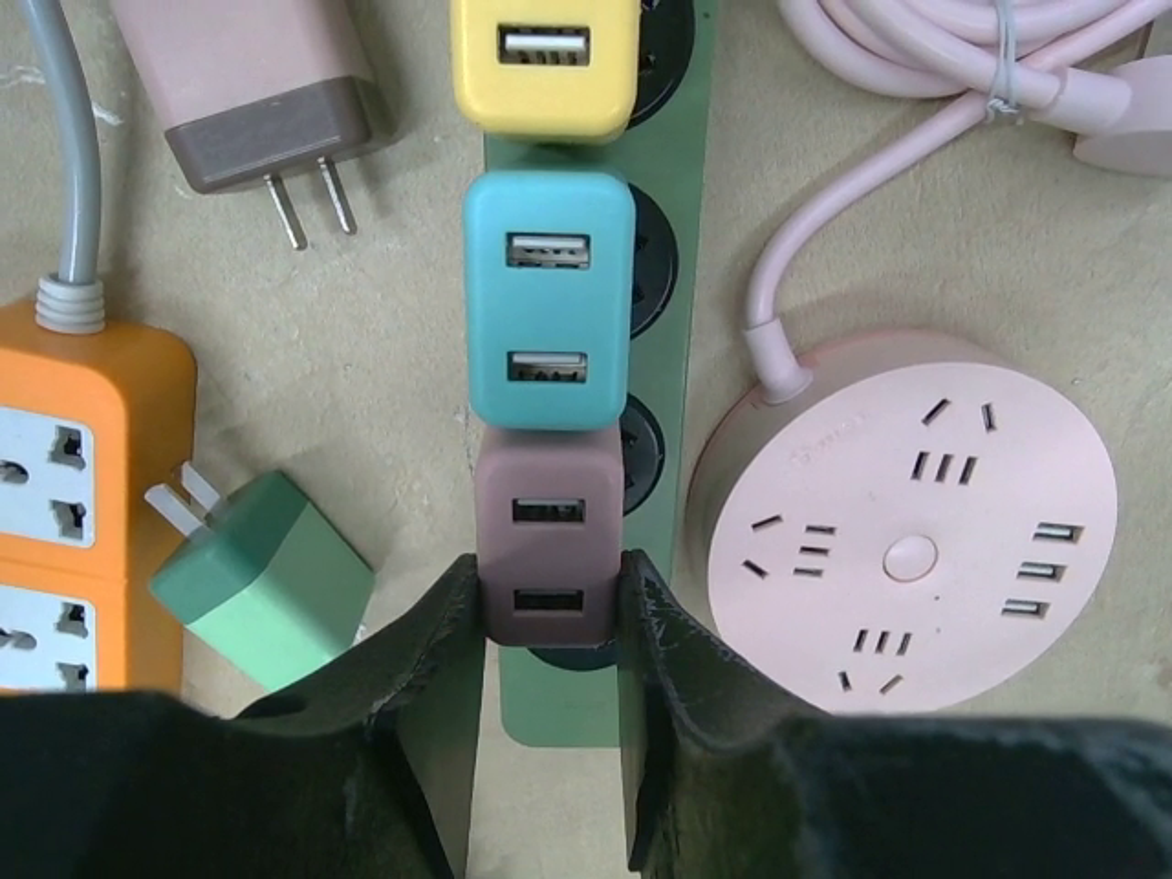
If the green strip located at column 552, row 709 were put where the plug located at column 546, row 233 is and the plug where the green strip is, would the plug be moving toward the camera?
Answer: No
After applying np.flipud to the image, which would appear lower, the plug or the green strip?
Answer: The plug
Which of the plug or the green strip would a ball rolled straight from the camera at constant speed hit first, if aimed at each in turn?
Answer: The plug
